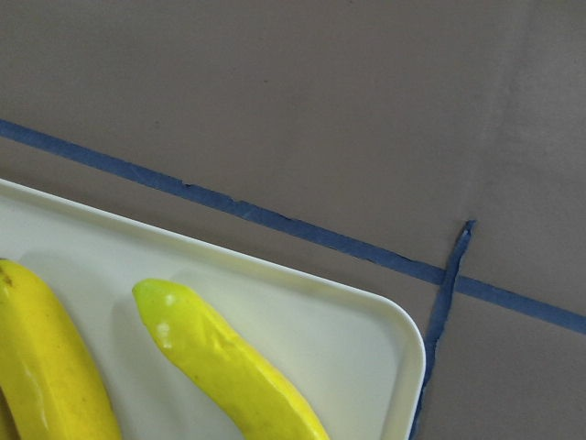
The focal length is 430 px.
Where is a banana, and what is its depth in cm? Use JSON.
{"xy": [189, 332], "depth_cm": 21.6}
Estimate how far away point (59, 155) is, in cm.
25.4
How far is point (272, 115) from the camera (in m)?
0.262
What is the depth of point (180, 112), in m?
0.261
